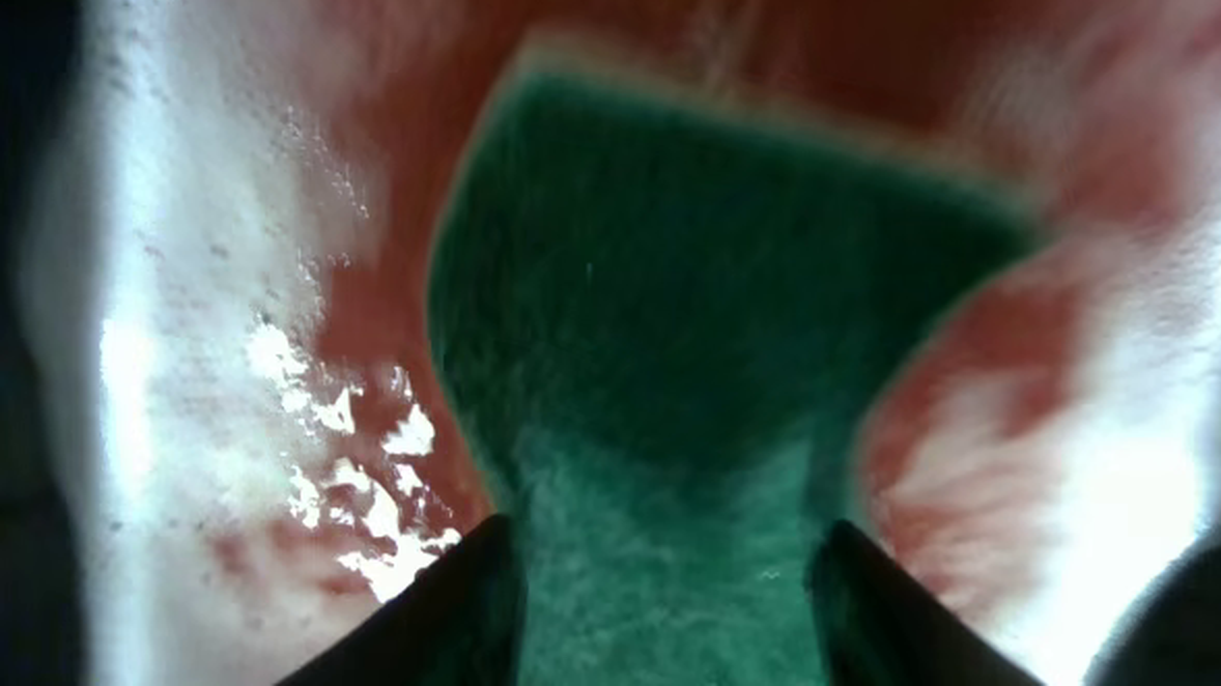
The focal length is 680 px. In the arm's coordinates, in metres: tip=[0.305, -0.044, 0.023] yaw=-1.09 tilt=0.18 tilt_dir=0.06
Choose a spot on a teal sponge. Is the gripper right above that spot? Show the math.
Teal sponge: at (701, 268)
Where the gripper would land: (658, 510)
Error right in the image ≈ 0.006 m
Error up in the image ≈ 0.038 m
Image right, in the arm's axes = (cos(yaw), sin(yaw)) = (cos(-1.09), sin(-1.09)) = (0.462, -0.887)
Image up, in the arm's axes = (-sin(yaw), cos(yaw)) = (0.887, 0.462)
Move = error right × image right + error up × image up = 0.006 × (0.462, -0.887) + 0.038 × (0.887, 0.462) = (0.036, 0.012) m
New position = tip + move = (0.305, -0.044) + (0.036, 0.012) = (0.341, -0.032) m
Length of the move = √(0.036² + 0.012²) = 0.038 m
Lined up (within 0.02 m)? 0.038 ≥ 0.02, so no
